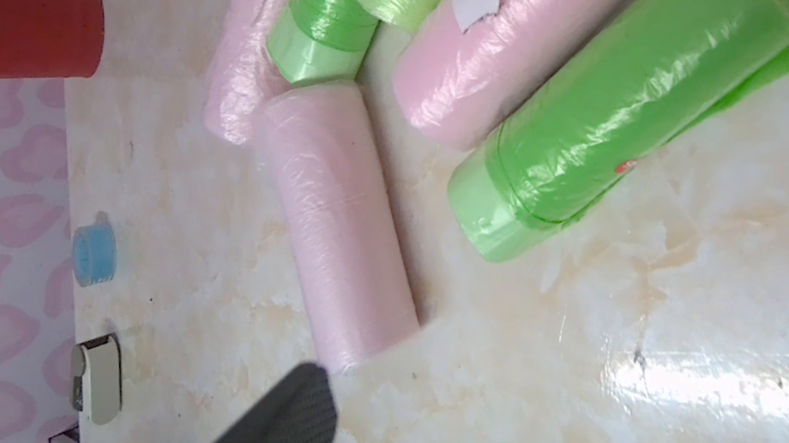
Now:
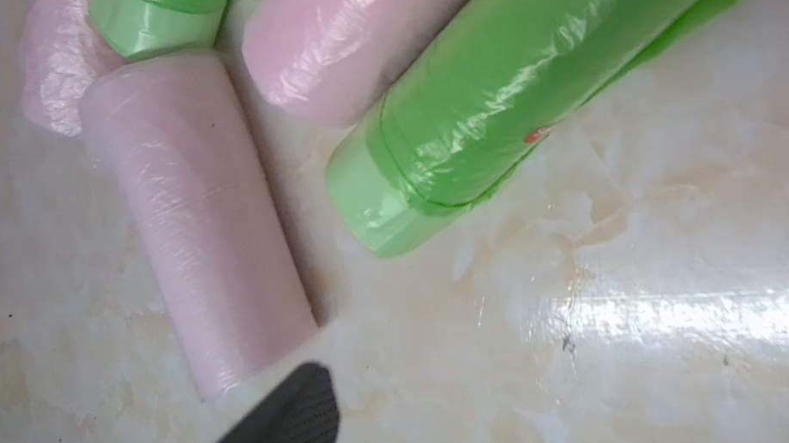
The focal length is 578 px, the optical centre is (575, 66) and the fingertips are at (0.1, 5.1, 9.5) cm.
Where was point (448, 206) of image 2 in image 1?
[547, 222]
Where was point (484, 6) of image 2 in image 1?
[589, 58]
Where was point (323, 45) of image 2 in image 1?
[458, 82]
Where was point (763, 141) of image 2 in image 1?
out of view
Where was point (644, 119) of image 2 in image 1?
[716, 161]
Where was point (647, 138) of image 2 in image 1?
[718, 177]
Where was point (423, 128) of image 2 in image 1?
[533, 153]
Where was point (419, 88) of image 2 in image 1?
[533, 121]
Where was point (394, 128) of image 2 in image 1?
[509, 152]
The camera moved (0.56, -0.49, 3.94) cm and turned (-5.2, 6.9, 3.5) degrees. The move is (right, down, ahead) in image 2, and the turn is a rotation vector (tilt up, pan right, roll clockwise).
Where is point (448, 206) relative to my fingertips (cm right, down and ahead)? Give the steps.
In image 1: (547, 222)
Lens distortion: small
With the camera's turn undone = (547, 222) rotated by (5.2, -6.9, -3.5) degrees = (486, 172)
Parallax in x = 486 - 448 = 38 px
Pixels from centre = 486 - 575 = -89 px
Depth = (focal length × move right - pixels from centre × move ahead) / parallax = (578 × 0.56 - (-89) × 3.94) / 38 = (323.68 - (-350.66)) / 38 = 674.34 / 38 = 17.7 cm
Right of the camera ≈ -3.9 cm
Down from the camera ≈ 4.0 cm
Offset = (right, down, depth) - fingertips = (-3.9, 4.0, 17.7) - (0.1, 5.1, 9.5) = (-4.0, -1.1, 8.2) cm
Between the fingers? no
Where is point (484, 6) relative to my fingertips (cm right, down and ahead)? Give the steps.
In image 1: (589, 58)
Lens distortion: small
With the camera's turn undone = (589, 58) rotated by (5.2, -6.9, -3.5) degrees = (517, 6)
Parallax in x = 517 - 484 = 33 px
Pixels from centre = 517 - 575 = -58 px
Depth = (focal length × move right - pixels from centre × move ahead) / parallax = (578 × 0.56 - (-58) × 3.94) / 33 = (323.68 - (-228.52)) / 33 = 552.2 / 33 = 16.7 cm
Right of the camera = (x - centre x) × depth / focal length = (484 - 575) × 16.7 / 578 = -2.6 cm
Down from the camera = (y - centre y) × depth / focal length = (6 - 66) × 16.7 / 578 = -1.7 cm
Offset = (right, down, depth) - fingertips = (-2.6, -1.7, 16.7) - (0.1, 5.1, 9.5) = (-2.7, -6.8, 7.2) cm
Between the fingers? no
